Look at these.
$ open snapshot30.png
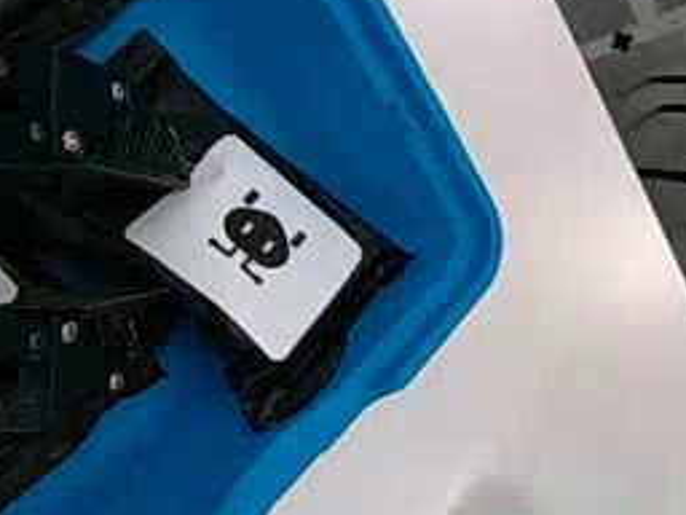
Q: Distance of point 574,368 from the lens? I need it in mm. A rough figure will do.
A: around 356 millimeters
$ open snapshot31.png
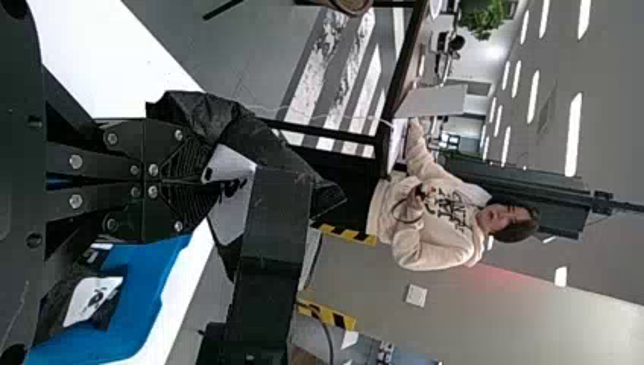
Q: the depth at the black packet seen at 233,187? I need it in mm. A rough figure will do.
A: around 221 millimeters
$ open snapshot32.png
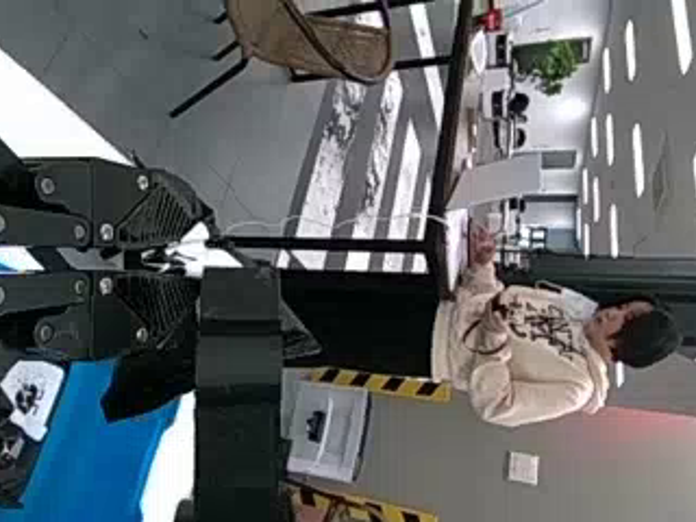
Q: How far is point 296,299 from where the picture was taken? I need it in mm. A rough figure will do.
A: around 1838 millimeters
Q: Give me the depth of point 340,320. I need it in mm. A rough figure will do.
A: around 1749 millimeters
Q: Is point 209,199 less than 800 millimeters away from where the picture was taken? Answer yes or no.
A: no
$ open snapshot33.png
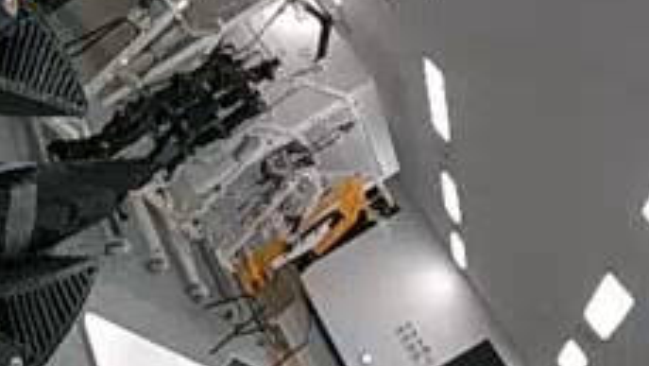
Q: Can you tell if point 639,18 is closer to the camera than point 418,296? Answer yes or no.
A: yes
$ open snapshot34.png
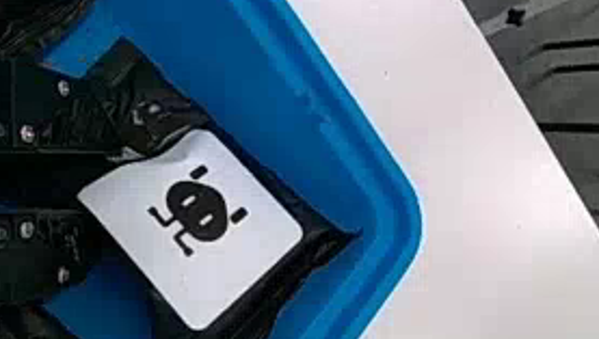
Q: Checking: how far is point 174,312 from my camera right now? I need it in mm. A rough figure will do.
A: around 158 millimeters
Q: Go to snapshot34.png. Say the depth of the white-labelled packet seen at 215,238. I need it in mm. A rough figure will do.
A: around 160 millimeters
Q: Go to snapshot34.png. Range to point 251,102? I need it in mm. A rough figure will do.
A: around 192 millimeters
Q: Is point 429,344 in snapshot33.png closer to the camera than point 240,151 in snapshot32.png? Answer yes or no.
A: no
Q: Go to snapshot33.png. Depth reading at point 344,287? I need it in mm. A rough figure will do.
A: around 8446 millimeters
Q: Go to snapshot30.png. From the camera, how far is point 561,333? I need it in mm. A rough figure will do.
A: around 351 millimeters
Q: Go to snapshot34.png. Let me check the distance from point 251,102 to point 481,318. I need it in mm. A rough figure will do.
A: around 223 millimeters
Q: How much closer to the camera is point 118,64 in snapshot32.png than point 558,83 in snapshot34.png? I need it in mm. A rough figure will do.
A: 298 millimeters
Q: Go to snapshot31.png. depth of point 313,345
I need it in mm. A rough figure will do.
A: around 2873 millimeters
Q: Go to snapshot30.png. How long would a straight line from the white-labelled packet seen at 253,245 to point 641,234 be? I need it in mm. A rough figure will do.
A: around 308 millimeters
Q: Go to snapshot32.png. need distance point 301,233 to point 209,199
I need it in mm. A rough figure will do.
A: around 784 millimeters
